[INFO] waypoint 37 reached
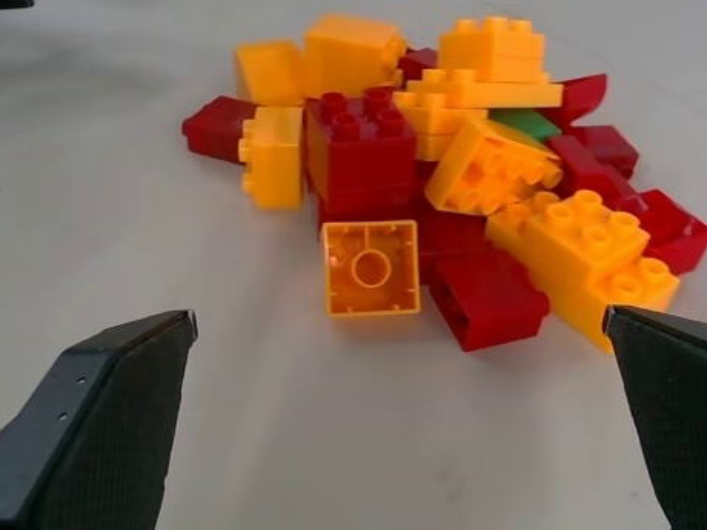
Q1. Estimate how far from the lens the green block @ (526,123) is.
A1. 0.236m or so.

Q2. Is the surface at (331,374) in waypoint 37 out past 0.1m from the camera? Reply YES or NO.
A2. YES

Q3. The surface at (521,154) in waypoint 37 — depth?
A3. About 0.211m.

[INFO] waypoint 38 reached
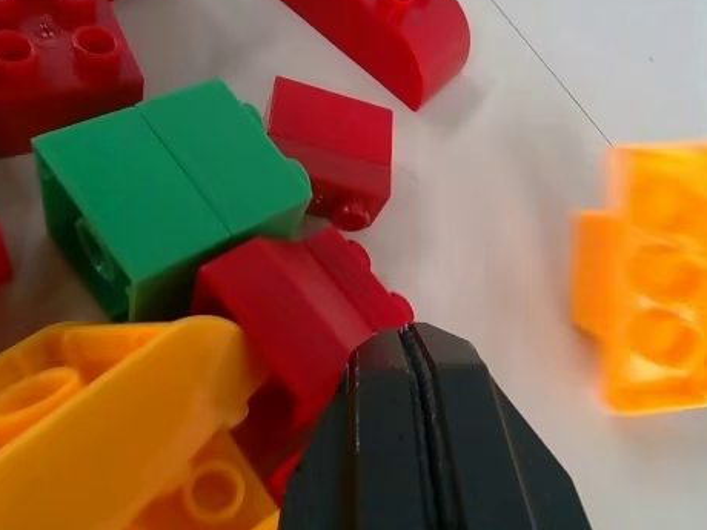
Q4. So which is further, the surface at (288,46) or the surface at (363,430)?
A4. The surface at (288,46).

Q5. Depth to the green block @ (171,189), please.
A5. The depth is 0.109m.

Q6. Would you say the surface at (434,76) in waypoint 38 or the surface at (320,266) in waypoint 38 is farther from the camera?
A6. That would be the surface at (434,76) in waypoint 38.

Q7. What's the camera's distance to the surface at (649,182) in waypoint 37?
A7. Its depth is about 0.273m.

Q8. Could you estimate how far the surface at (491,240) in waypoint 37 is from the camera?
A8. Looks like 0.220m.

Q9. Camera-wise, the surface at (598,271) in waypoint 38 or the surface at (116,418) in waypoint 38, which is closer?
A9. The nearer one is the surface at (116,418) in waypoint 38.

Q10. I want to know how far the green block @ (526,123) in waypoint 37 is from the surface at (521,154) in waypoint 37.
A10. Around 0.032m.

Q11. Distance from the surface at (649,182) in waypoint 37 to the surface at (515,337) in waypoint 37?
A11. Close to 0.128m.

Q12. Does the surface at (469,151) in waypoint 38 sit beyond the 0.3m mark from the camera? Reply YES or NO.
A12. NO

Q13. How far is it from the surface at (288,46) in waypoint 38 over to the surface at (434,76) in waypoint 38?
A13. Roughly 0.042m.

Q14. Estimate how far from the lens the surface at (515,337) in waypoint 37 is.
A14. I'd estimate 0.197m.

